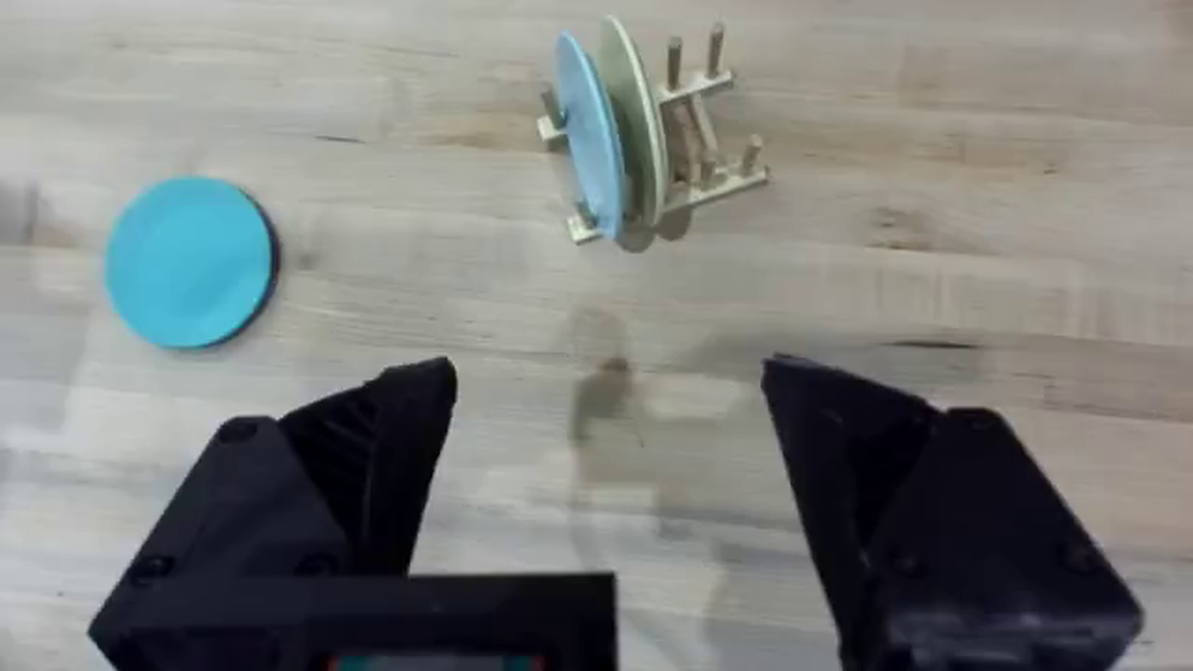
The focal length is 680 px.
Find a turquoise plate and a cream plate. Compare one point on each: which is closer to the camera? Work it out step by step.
Turquoise plate: at (187, 261), depth: about 45.6 cm
Cream plate: at (627, 112), depth: about 34.3 cm
Comparison: 34.3 < 45.6
Closer: cream plate
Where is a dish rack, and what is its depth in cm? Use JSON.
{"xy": [709, 129], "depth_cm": 43.3}
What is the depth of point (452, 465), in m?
0.436
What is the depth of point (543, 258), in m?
0.443
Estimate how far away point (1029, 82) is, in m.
0.430
